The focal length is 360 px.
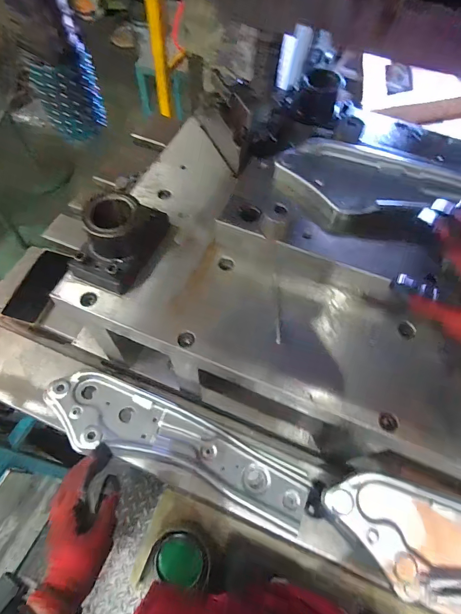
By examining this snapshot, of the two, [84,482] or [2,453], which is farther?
[2,453]

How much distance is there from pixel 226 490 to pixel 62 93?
0.520 metres

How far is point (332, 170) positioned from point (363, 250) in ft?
0.409

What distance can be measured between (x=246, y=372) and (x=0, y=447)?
2.499 feet

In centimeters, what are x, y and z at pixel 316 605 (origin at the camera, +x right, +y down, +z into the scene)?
(9.7, 33.8, 40.3)

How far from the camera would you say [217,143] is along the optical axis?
23.66 inches

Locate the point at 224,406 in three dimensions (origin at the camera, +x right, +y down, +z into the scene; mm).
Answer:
(-10, 161, 574)

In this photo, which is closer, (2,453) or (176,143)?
(176,143)

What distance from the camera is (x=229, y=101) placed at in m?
0.532

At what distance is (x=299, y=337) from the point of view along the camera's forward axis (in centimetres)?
44.7

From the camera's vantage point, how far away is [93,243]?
1.452 feet

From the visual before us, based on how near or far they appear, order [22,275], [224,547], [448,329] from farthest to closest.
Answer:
[22,275]
[224,547]
[448,329]

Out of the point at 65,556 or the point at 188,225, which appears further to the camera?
the point at 188,225

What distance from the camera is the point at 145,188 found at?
1.751 ft

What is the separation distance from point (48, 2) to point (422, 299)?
1.189 feet

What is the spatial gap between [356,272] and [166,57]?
0.933 meters

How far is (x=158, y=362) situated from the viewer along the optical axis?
592 millimetres

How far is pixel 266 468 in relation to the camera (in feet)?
1.773

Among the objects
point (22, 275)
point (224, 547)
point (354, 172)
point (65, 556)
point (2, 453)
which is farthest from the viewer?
point (2, 453)

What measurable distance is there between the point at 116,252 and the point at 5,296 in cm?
36.4

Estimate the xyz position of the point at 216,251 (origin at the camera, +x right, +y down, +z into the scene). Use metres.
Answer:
(-0.019, -0.076, 0.484)

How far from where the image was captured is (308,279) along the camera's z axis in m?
0.460

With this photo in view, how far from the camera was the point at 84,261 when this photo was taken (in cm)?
44.7
